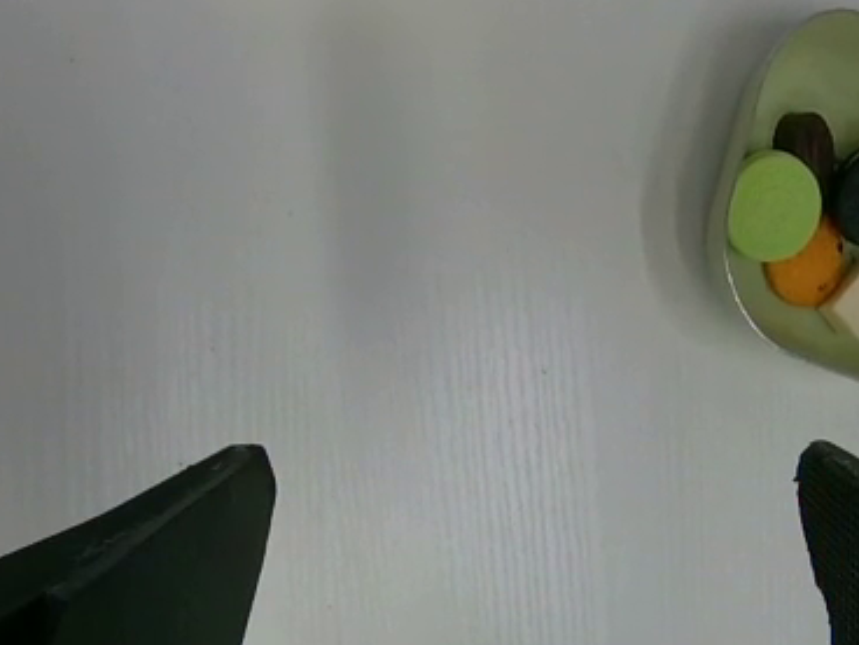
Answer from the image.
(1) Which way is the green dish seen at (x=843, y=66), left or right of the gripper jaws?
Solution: right
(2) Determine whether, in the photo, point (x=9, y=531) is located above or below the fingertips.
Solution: Below
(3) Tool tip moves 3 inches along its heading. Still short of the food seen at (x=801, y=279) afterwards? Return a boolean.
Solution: True
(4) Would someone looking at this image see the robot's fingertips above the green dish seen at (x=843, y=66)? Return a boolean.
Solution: False
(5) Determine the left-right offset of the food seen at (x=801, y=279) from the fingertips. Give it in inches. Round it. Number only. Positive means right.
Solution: 5
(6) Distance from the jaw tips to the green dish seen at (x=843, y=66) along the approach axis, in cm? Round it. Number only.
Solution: 26
